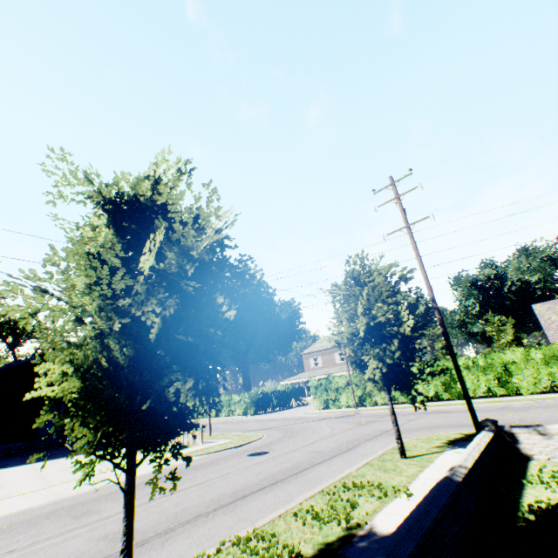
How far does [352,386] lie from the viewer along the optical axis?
26.9m

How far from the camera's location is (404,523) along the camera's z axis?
144 inches

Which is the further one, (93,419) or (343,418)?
(343,418)

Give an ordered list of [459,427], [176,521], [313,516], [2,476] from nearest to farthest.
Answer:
[313,516] < [176,521] < [459,427] < [2,476]

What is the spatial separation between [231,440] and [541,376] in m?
21.3

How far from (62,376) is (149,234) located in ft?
8.45

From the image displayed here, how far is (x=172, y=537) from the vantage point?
6113 millimetres

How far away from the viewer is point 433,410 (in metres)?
19.5

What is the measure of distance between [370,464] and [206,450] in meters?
10.3

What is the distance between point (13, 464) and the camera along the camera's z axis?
16.6m

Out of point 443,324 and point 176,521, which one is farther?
point 443,324

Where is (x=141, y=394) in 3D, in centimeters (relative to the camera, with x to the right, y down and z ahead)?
(-201, 169, 409)

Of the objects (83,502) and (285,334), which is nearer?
(83,502)

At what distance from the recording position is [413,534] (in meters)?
3.47

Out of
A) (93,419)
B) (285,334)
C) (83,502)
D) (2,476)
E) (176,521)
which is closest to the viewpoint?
(93,419)

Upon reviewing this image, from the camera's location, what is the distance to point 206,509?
740 centimetres

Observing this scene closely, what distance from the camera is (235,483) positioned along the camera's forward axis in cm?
924

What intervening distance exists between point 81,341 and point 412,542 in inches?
187

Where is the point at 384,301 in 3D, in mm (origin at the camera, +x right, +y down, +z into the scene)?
(3868, 812, 10188)

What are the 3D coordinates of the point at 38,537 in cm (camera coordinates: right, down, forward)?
(-608, 655, 707)

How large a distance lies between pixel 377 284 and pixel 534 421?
31.4 ft

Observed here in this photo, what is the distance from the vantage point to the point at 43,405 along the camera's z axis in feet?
79.8

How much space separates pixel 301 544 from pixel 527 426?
7.31 meters
